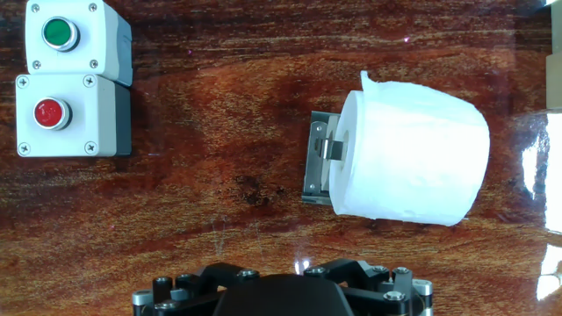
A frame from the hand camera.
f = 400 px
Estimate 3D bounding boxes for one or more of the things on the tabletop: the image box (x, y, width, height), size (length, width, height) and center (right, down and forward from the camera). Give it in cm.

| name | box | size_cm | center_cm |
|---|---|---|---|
| white push button box | [16, 74, 116, 83] | [7.6, 7.3, 9.7] | [-19.9, -3.8, 39.7] |

